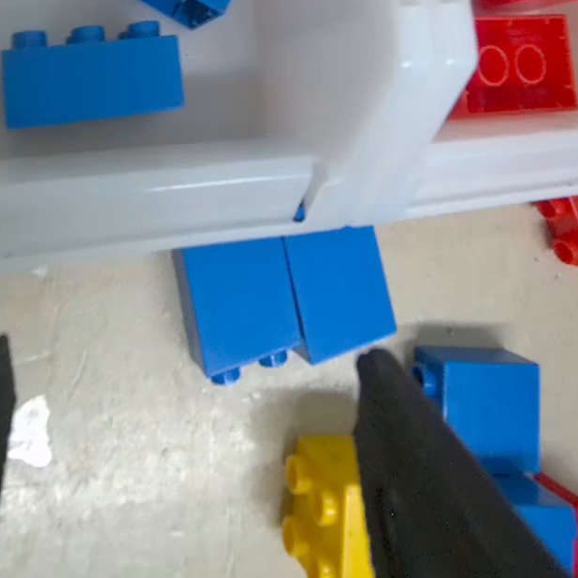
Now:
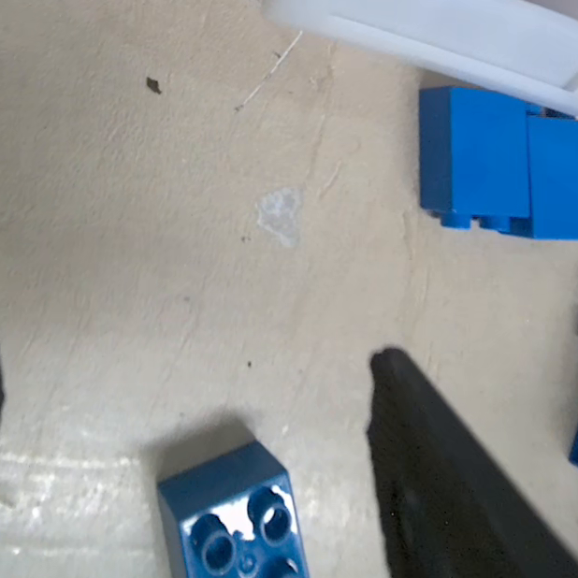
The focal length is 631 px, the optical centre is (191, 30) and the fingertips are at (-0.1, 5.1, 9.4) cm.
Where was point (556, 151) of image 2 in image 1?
[325, 264]
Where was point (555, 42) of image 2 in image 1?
[258, 190]
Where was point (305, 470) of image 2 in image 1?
out of view
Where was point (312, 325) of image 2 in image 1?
[85, 539]
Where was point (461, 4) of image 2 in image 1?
[125, 198]
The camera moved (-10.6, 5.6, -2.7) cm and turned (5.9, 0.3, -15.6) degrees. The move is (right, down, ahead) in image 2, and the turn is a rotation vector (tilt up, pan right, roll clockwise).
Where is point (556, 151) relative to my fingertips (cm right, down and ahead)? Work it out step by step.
In image 1: (325, 264)
Lens distortion: small
With the camera's turn undone = (325, 264) rotated by (-5.9, -0.3, 15.6) degrees = (248, 369)
Parallax in x = 248 - 556 = -308 px
Pixels from centre = 248 - 191 = 57 px
Depth = (focal length * move right - pixels from centre * move ahead) / parallax = (631 * (-10.6) - 57 * (-2.7)) / (-308) = (-6688.6 - (-153.9)) / (-308) = -6534.7 / (-308) = 21.2 cm
Right of the camera ≈ 12.4 cm
Down from the camera ≈ 3.8 cm
From the fingertips = (right, down, depth) - fingertips = (12.4, 3.8, 21.2) - (-0.1, 5.1, 9.4) = (12.5, -1.3, 11.8) cm
Between the fingers? no
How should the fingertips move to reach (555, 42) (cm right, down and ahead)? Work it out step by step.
In image 1: (258, 190)
Lens distortion: small
With the camera's turn undone = (258, 190) rotated by (-5.9, -0.3, 15.6) degrees = (201, 273)
Parallax in x = 201 - 555 = -354 px
Pixels from centre = 201 - 191 = 10 px
Depth = (focal length * move right - pixels from centre * move ahead) / parallax = (631 * (-10.6) - 10 * (-2.7)) / (-354) = (-6688.6 - (-27)) / (-354) = -6661.6 / (-354) = 18.8 cm
Right of the camera = (x - centre x) * depth / focal length = (555 - 191) * 18.8 / 631 = 10.8 cm
Down from the camera = (y - centre y) * depth / focal length = (42 - 30) * 18.8 / 631 = 0.4 cm
From the fingertips = (right, down, depth) - fingertips = (10.8, 0.4, 18.8) - (-0.1, 5.1, 9.4) = (10.9, -4.7, 9.4) cm
Between the fingers? no
